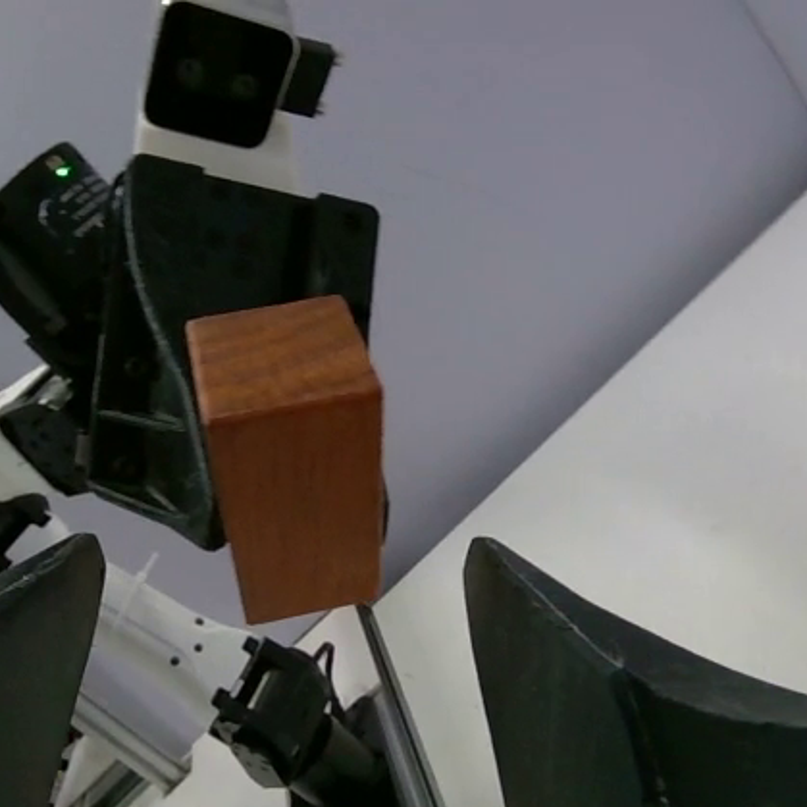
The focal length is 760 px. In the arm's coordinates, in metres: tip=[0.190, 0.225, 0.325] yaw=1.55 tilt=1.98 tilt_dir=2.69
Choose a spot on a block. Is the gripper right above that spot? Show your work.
Block: pixel (293, 455)
Going straight down, the gripper lands at: (280, 553)
Gap right in the image ≈ 0.018 m
Gap up in the image ≈ -0.010 m (as if seen from straight overhead; perspective puts the point's pixel above the landing spot)
Image right, in the arm's axes = (cos(yaw), sin(yaw)) = (cos(1.55), sin(1.55)) = (0.021, 1.000)
Image up, in the arm's axes = (-sin(yaw), cos(yaw)) = (-1.000, 0.021)
Move = gap right × image right + gap up × image up = 0.018 × (0.021, 1.000) + (-0.010) × (-1.000, 0.021) = (0.010, 0.018) m
Target = tip + move = (0.190, 0.225) + (0.010, 0.018) = (0.200, 0.243) m
Length of the move = √(0.010² + 0.018²) = 0.021 m
Lined up (within 0.02 m)? 0.021 ≥ 0.02, so no
